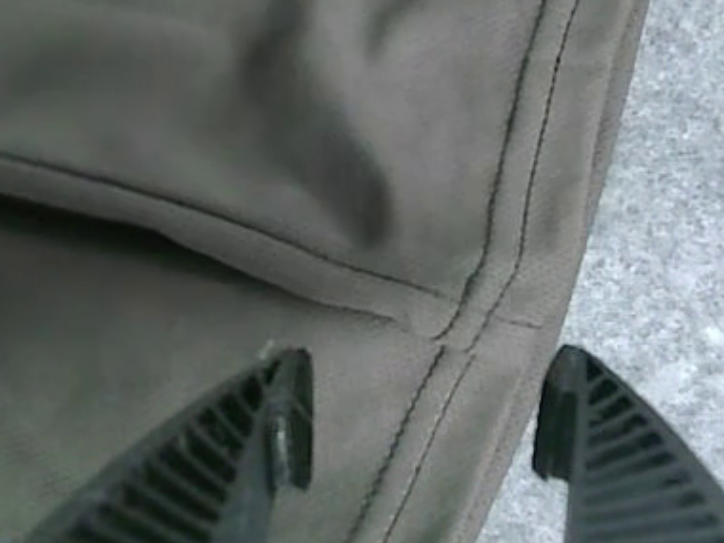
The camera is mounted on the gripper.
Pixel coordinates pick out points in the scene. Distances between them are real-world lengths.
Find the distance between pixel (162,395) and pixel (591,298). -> ~8.5 centimeters
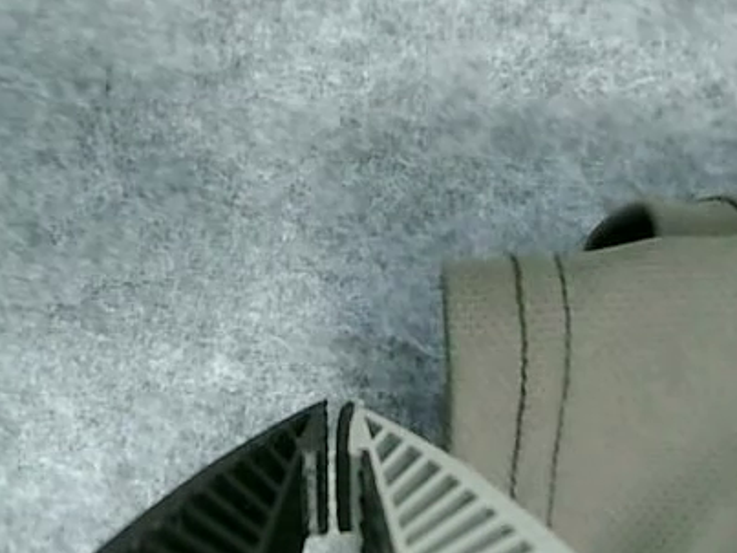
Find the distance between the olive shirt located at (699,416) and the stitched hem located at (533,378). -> ~3.3 centimeters
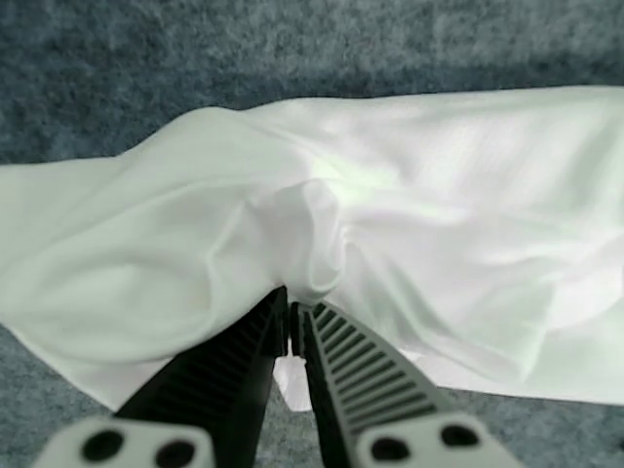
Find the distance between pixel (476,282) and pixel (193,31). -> ~12.1 centimeters
